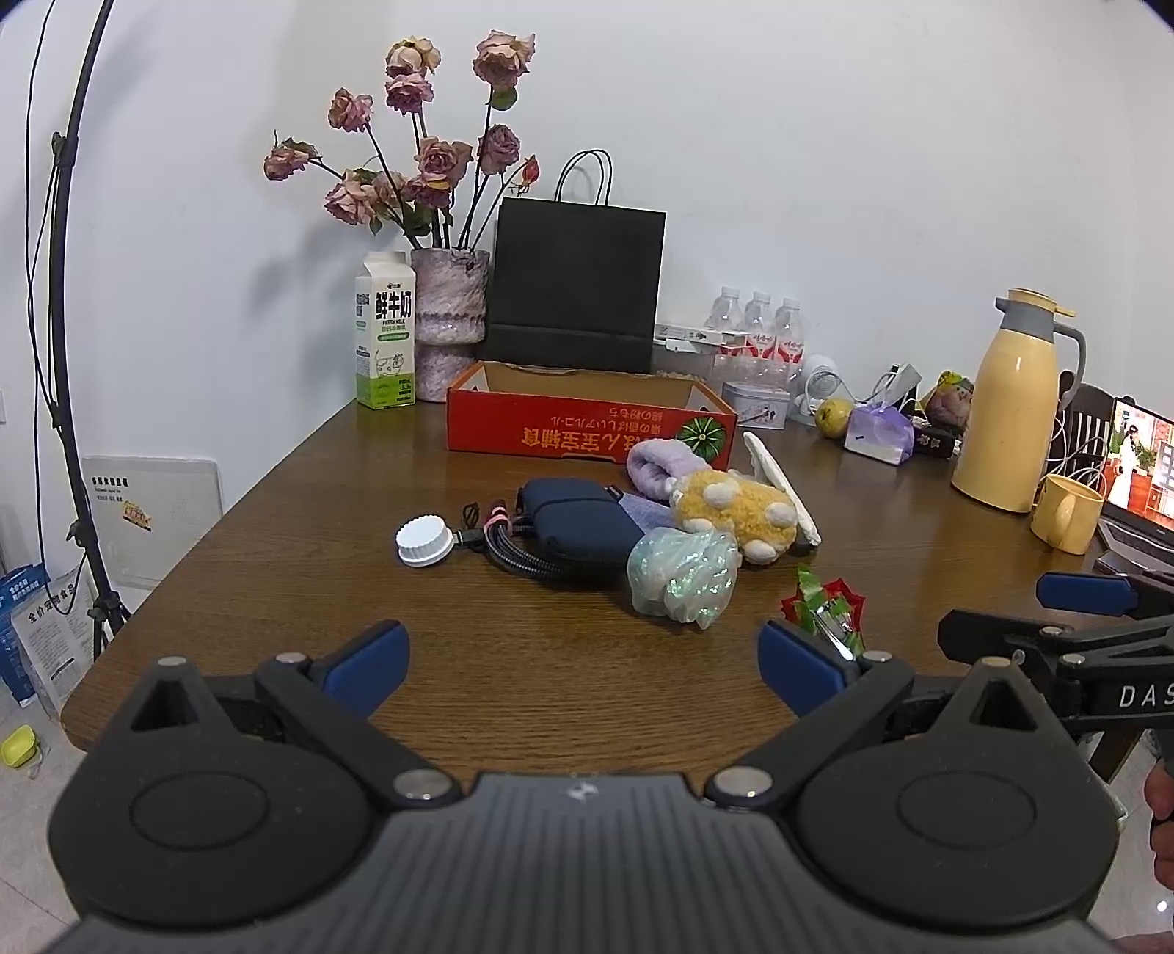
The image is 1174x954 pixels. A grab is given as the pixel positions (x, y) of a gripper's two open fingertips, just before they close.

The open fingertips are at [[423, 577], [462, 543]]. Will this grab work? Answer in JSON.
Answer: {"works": false, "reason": "slips"}

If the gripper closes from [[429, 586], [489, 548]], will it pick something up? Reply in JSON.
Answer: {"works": false, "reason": "misses"}

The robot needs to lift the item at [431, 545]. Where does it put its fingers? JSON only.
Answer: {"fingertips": [[383, 536], [478, 565]]}

